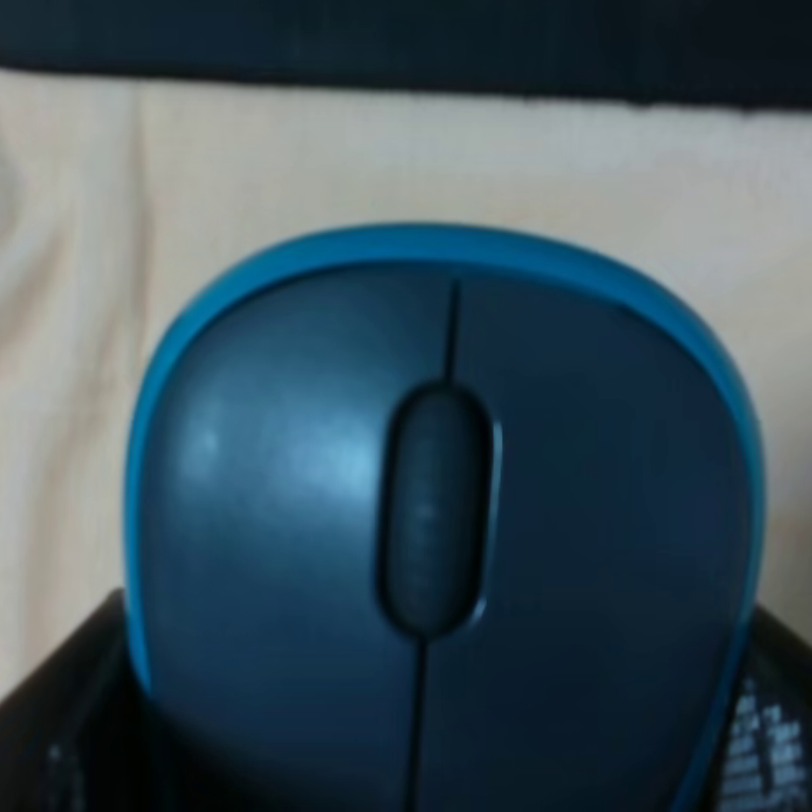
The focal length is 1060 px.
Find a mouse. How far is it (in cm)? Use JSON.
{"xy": [445, 532], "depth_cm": 9.2}
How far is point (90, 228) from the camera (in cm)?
29.4
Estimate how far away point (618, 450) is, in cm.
9.3
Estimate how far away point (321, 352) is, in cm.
9.3
